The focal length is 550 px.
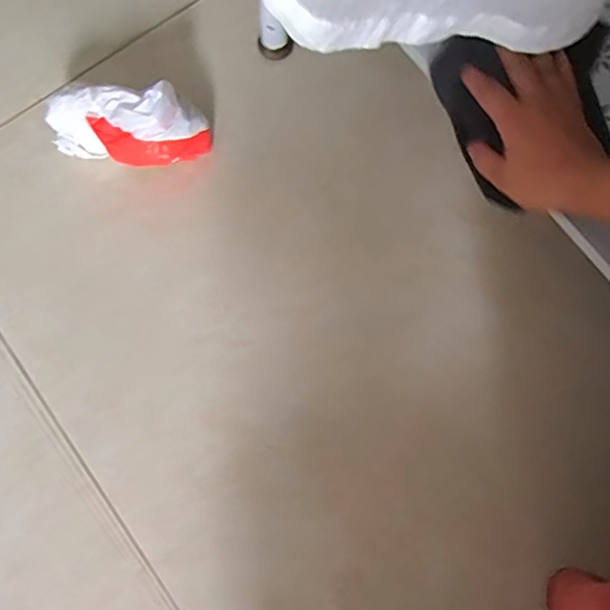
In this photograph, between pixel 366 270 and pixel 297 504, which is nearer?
pixel 297 504

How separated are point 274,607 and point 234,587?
0.039 metres

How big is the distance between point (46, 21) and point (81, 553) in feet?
1.738

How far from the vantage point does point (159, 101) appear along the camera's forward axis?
483mm

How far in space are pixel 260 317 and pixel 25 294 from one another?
0.232m

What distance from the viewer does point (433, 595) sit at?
494 mm

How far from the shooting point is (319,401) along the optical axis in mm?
528

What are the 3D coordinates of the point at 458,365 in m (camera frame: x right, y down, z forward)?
(0.152, 0.060, 0.540)

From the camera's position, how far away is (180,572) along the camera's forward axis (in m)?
0.488

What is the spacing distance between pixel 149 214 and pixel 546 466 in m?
0.453

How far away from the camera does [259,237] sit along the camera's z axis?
566mm

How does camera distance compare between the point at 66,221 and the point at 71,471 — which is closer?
the point at 71,471

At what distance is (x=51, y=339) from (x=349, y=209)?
324 mm

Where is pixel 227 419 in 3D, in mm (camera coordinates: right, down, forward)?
(-73, 108, 513)

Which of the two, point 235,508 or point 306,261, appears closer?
point 235,508

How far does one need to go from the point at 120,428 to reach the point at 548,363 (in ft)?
1.348

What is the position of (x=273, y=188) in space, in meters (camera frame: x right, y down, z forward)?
(-0.033, -0.123, 0.575)

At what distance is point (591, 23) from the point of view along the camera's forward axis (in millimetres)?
277

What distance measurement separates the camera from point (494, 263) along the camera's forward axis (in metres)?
0.547

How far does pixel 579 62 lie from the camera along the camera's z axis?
44.2 centimetres

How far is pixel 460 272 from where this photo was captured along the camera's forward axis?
0.555 metres
